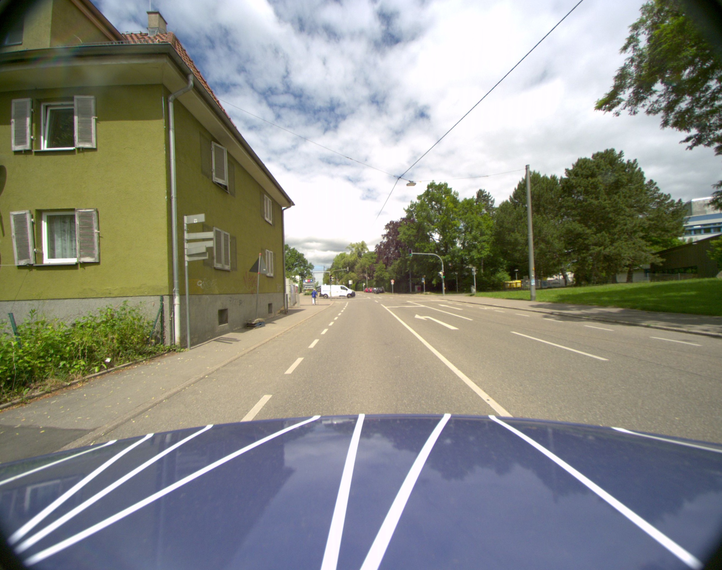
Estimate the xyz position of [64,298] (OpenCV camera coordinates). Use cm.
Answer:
(-707, 26, 601)

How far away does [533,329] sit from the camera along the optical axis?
8.99 meters

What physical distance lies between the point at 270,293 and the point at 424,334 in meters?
8.16

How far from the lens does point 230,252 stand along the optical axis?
29.6ft

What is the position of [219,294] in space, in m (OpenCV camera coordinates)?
(-4.67, 0.23, 8.26)

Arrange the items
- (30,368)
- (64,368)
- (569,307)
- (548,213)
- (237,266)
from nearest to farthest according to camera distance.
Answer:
(30,368), (64,368), (237,266), (569,307), (548,213)

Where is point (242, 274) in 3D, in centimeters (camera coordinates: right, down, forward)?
(-472, -52, 995)

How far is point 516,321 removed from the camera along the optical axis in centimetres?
1119

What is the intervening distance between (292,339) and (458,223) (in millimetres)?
36491

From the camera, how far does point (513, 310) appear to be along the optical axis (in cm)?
1535

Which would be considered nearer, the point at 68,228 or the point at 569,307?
the point at 68,228

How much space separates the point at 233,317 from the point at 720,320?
1720 cm

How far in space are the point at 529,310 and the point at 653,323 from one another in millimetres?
5472

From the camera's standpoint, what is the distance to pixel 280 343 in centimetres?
796

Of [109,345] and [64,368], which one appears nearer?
[64,368]

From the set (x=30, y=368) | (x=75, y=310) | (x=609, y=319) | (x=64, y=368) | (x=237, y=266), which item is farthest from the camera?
(x=609, y=319)

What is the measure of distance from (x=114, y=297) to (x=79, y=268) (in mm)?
1028

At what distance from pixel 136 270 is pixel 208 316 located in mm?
2229

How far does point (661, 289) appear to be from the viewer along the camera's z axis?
16.7m

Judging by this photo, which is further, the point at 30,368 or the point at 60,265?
the point at 60,265

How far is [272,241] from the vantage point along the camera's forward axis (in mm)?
13387

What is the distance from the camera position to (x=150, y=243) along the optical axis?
19.8 feet

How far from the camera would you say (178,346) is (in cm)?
643
